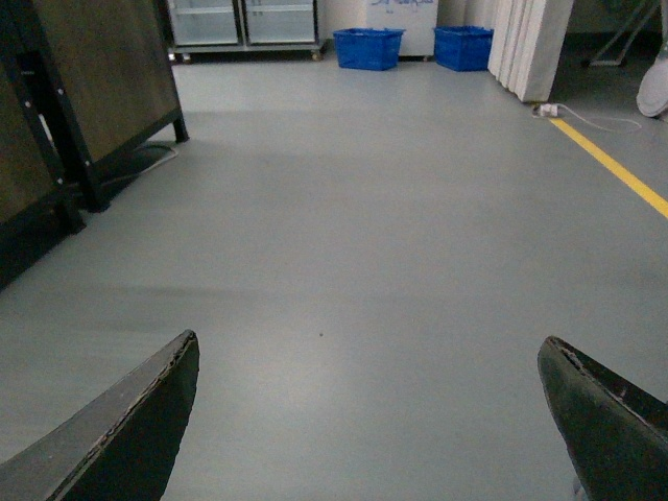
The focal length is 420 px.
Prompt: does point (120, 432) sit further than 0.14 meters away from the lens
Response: no

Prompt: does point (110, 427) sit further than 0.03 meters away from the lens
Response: yes

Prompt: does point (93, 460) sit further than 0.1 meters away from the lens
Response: no

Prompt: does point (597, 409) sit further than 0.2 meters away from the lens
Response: no

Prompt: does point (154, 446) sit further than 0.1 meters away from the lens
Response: no

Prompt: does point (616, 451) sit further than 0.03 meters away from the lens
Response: yes

